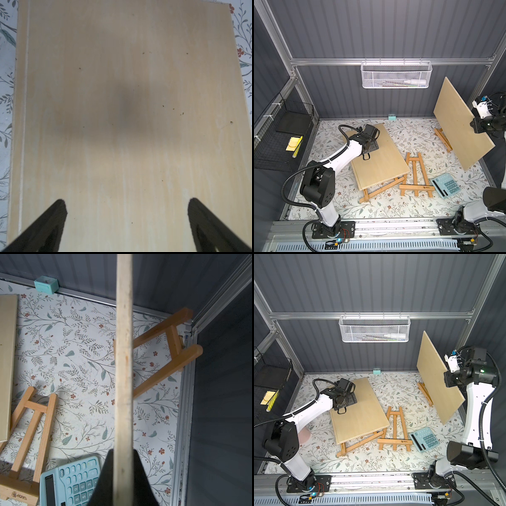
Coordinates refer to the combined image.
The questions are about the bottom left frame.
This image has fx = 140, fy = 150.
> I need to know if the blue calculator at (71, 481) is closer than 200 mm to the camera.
nope
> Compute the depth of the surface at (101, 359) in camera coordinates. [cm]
Estimated at 47.5 cm.
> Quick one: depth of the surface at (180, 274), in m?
Roughly 0.411 m from the viewpoint.
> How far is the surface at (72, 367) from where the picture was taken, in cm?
Around 46.0 cm.
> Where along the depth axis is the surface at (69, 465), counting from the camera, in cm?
The surface at (69, 465) sits about 37.8 cm away.
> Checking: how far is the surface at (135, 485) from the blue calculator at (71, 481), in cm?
That's roughly 38.9 cm.
